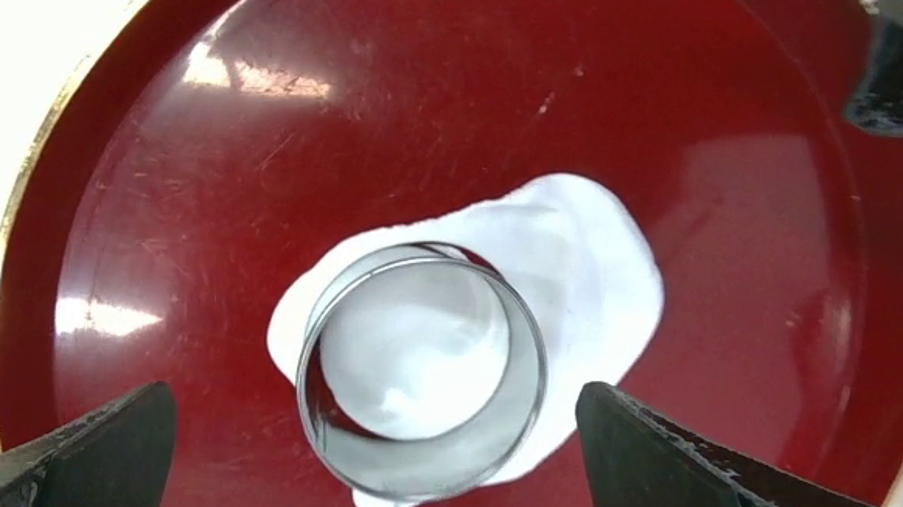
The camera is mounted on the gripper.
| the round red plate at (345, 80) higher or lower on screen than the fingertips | higher |
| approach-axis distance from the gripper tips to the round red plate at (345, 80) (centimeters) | 9.7 |
